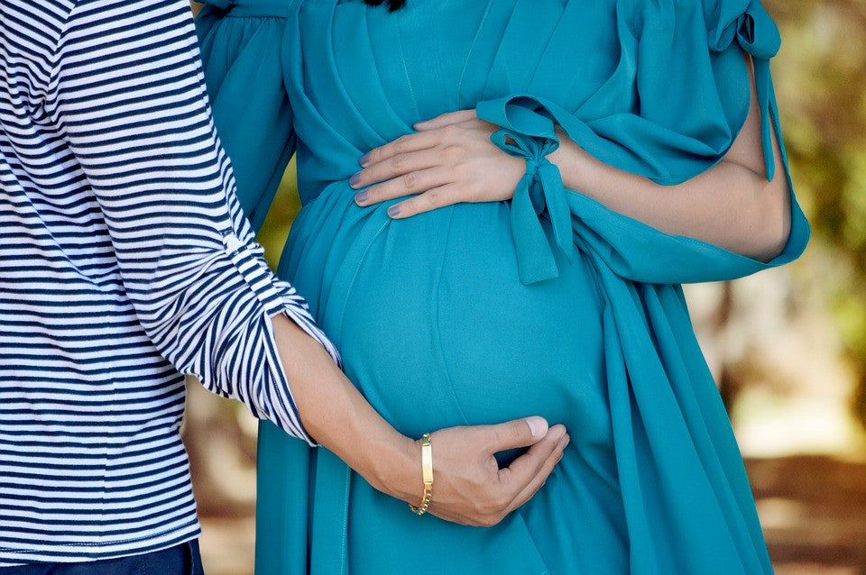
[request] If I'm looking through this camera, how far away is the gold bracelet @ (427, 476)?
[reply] In camera coordinates, the gold bracelet @ (427, 476) has a depth of 120.7 centimetres.
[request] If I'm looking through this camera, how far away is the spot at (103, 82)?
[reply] In camera coordinates, the spot at (103, 82) has a depth of 108.2 centimetres.
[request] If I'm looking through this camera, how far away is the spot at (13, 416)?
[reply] In camera coordinates, the spot at (13, 416) has a depth of 114.1 centimetres.
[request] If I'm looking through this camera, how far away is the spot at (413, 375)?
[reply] In camera coordinates, the spot at (413, 375) has a depth of 126.9 centimetres.
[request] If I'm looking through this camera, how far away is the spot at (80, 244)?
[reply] In camera coordinates, the spot at (80, 244) has a depth of 113.9 centimetres.
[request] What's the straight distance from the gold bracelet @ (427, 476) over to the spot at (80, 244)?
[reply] Measured in 3D, the distance from the gold bracelet @ (427, 476) to the spot at (80, 244) is 33.4 centimetres.
